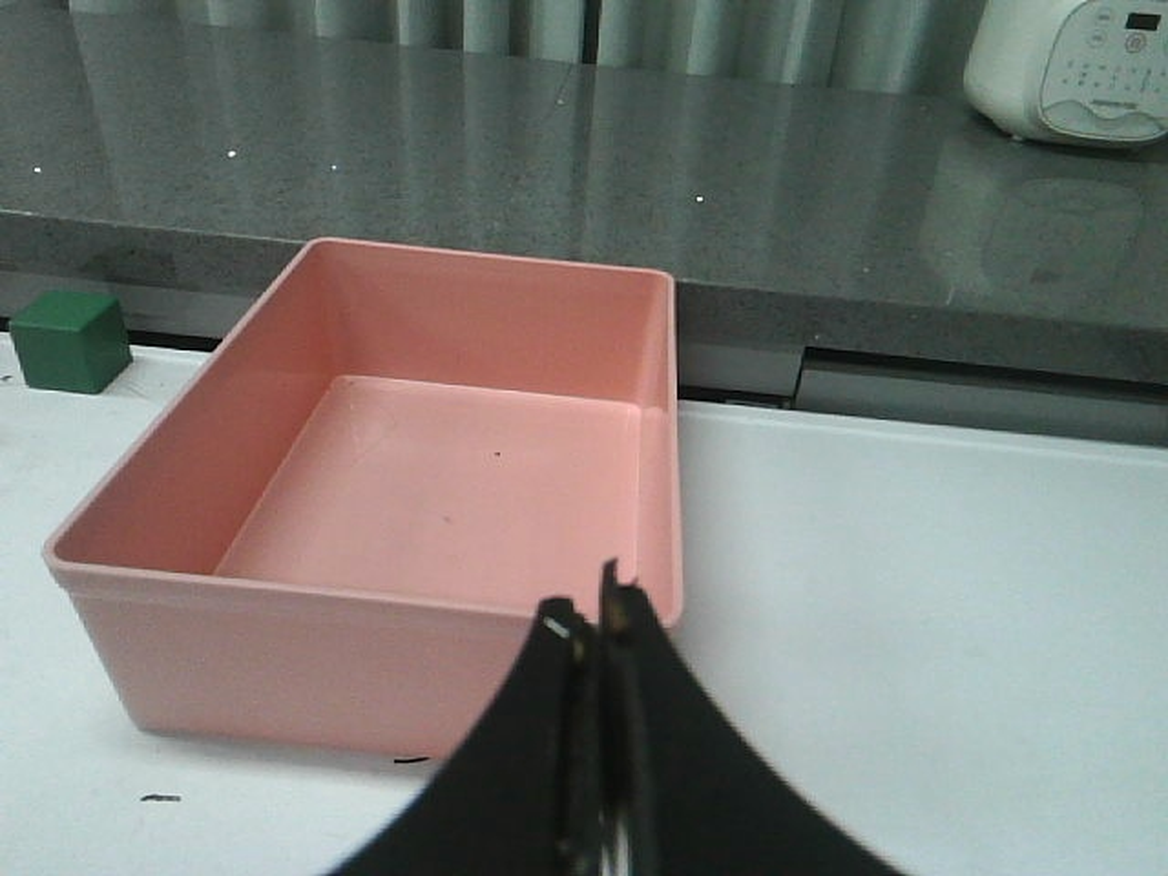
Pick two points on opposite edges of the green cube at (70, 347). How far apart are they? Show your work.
Physical span: about 6.5 cm
Edge pixels: (70, 292), (70, 389)
Span in the image = 389 - 292 = 97 px
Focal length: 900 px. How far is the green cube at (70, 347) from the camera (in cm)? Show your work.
Depth = focal length * physical span / span in the image = 900 * 6.5 / 97 = 60.3 cm
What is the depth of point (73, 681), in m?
0.41
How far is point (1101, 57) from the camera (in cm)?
87.1
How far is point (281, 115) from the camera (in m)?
0.83
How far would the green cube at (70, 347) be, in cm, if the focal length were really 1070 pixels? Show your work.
Depth = focal length * physical span / span in the image = 1070 * 6.5 / 97 = 71.7 cm
